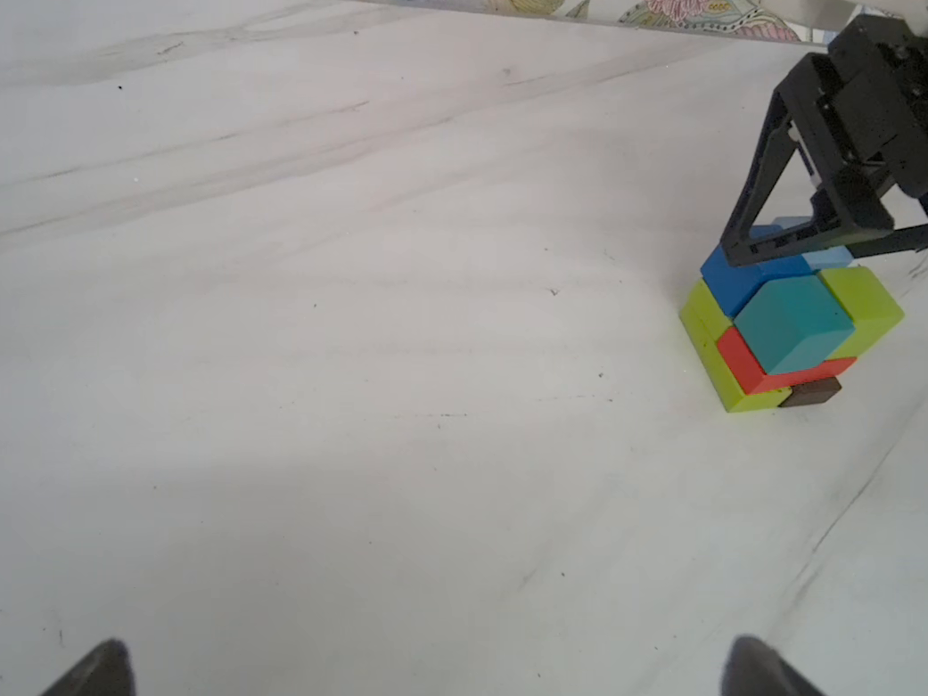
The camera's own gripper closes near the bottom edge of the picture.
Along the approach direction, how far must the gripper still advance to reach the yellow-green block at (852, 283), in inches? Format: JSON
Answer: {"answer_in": 7.9}
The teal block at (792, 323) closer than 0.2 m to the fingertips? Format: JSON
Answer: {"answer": false}
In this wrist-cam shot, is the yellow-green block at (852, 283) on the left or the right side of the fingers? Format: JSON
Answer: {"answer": "right"}
